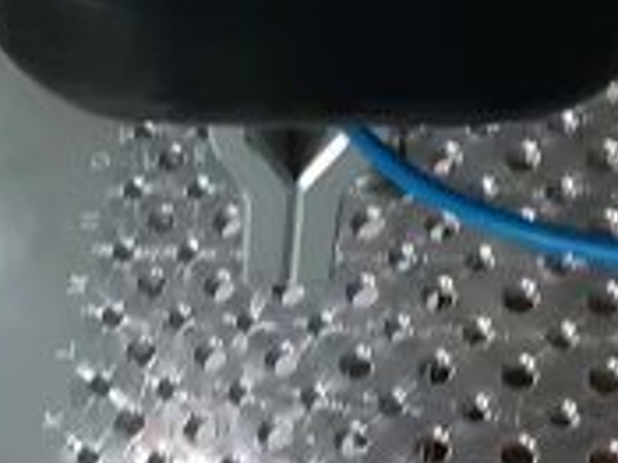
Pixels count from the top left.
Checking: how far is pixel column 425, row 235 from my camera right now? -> 29.2 centimeters
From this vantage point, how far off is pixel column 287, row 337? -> 29.0 centimeters
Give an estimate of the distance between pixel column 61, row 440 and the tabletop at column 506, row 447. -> 11.7 centimeters
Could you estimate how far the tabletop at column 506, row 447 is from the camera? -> 27.0 centimeters
